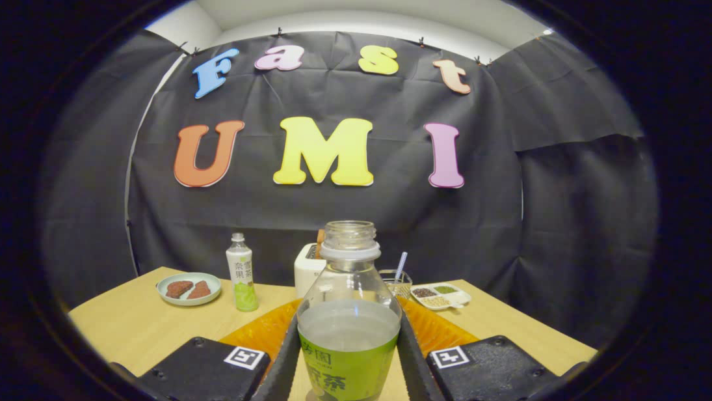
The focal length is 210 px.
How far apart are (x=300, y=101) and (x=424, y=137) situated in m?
0.508

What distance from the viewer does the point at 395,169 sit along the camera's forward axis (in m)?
0.729

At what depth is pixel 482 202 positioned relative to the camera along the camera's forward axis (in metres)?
0.749

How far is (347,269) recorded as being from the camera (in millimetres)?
106

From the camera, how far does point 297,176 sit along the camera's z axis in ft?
2.257

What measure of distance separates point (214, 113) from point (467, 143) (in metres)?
1.071

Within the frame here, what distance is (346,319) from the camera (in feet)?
0.299

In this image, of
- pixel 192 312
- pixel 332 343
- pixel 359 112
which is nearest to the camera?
pixel 332 343

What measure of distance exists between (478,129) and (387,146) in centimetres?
46.2

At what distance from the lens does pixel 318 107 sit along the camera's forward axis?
0.724 metres

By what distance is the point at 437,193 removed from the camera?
28.97 inches

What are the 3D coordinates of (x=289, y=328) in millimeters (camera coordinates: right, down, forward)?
(-38, 83, 93)

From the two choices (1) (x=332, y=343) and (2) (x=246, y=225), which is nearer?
(1) (x=332, y=343)

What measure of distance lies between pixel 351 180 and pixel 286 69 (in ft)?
2.179

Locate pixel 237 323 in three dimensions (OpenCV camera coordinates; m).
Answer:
(-0.264, 0.304, 0.326)

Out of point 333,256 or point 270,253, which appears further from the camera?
point 270,253

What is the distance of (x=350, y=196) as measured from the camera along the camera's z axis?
0.703 m

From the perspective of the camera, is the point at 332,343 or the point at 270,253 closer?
the point at 332,343

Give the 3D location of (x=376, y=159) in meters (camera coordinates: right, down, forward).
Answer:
(0.074, -0.166, 0.729)

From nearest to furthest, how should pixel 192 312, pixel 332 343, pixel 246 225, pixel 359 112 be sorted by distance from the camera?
pixel 332 343 < pixel 192 312 < pixel 246 225 < pixel 359 112

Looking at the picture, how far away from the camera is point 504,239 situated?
2.400 ft

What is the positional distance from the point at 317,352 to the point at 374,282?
0.195 feet

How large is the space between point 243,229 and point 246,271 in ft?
0.933
